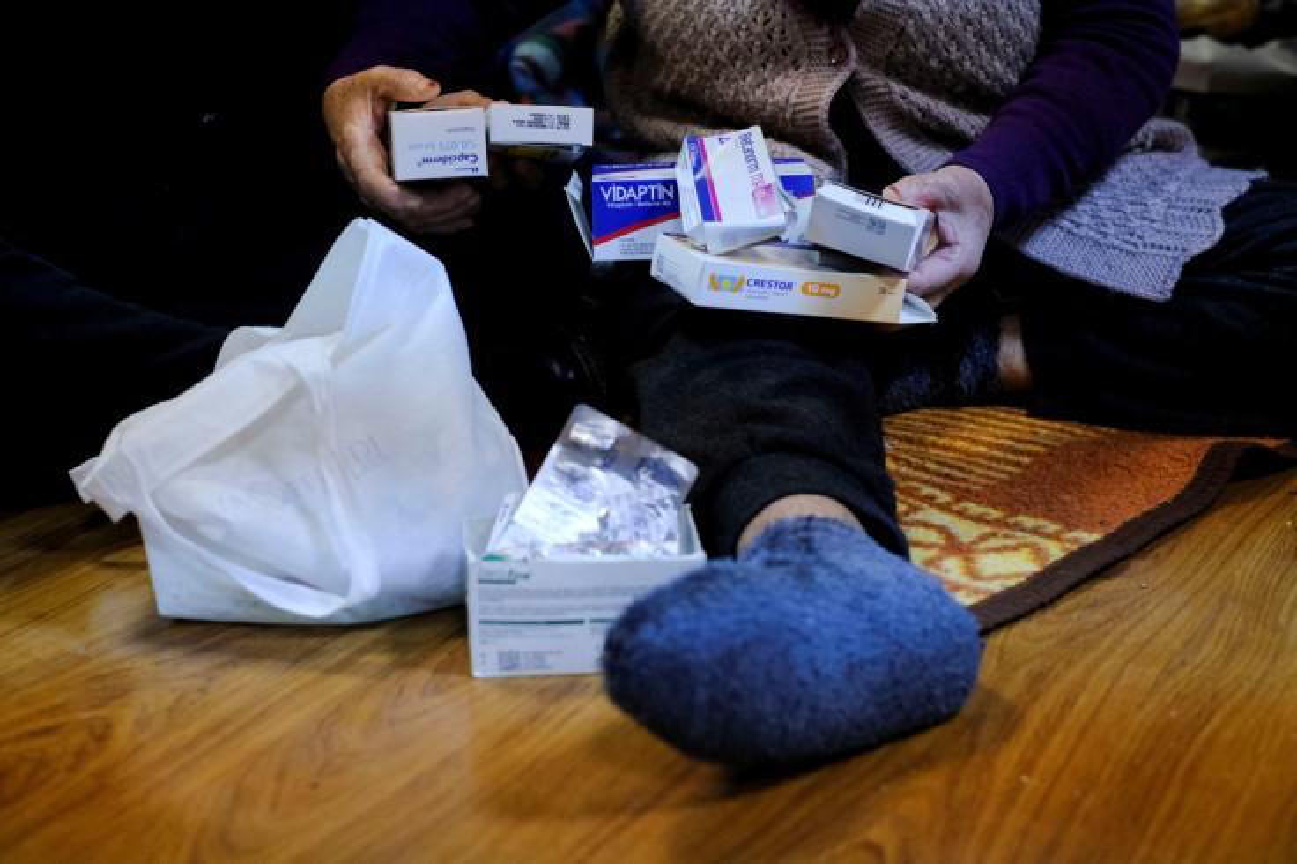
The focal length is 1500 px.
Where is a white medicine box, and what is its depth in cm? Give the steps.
Pixel: (557, 602)
Endpoints: (469, 628), (705, 559)
Apparent size = √((705 − 469)² + (628 − 559)²) = 246 px
Actual size ≈ 12.1 cm
Distance from the camera = focal length × actual size / apparent size = 1500 × 12.1 / 246 = 73.8 cm
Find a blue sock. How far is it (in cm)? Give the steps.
Pixel: (793, 651)
Endpoints: (603, 669), (977, 630)
Apparent size = √((977 − 603)² + (669 − 630)²) = 376 px
Actual size ≈ 16.4 cm
Distance from the camera = focal length × actual size / apparent size = 1500 × 16.4 / 376 = 65.4 cm
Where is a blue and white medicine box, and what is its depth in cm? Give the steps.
Pixel: (654, 207)
Endpoints: (575, 217), (815, 184)
Apparent size = √((815 − 575)² + (217 − 184)²) = 242 px
Actual size ≈ 14.7 cm
Distance from the camera = focal length × actual size / apparent size = 1500 × 14.7 / 242 = 91.1 cm
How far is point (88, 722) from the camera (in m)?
0.727
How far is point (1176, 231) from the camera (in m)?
1.026
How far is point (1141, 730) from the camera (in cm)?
71.5
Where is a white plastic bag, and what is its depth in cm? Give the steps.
Pixel: (319, 454)
Endpoints: (154, 588), (464, 337)
Apparent size = √((464 − 154)² + (588 − 337)²) = 399 px
Actual size ≈ 20.3 cm
Distance from the camera = focal length × actual size / apparent size = 1500 × 20.3 / 399 = 76.3 cm
